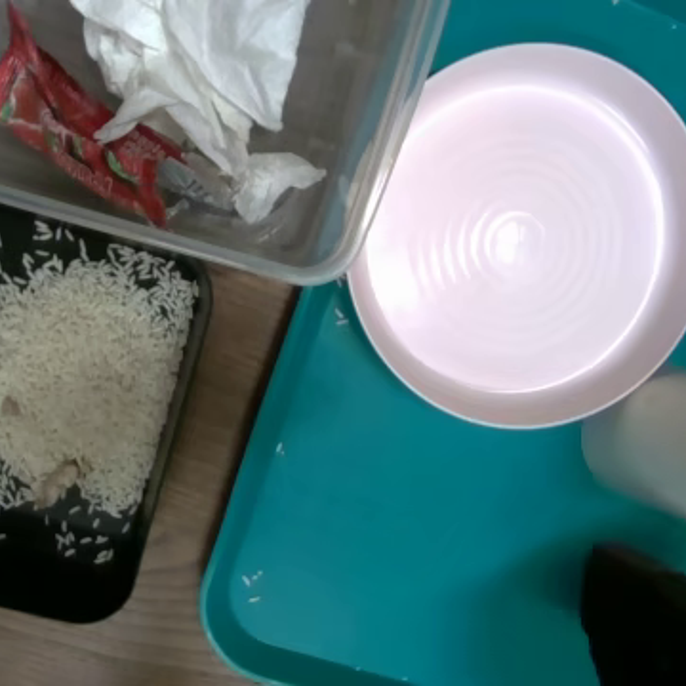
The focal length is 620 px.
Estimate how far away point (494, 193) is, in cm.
31.5
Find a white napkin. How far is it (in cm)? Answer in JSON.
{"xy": [197, 56], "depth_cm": 24.9}
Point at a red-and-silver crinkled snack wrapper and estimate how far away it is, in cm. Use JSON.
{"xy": [40, 103], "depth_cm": 24.8}
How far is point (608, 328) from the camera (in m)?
0.328
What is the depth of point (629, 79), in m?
0.301
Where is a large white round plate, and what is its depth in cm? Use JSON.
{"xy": [530, 267], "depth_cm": 32.1}
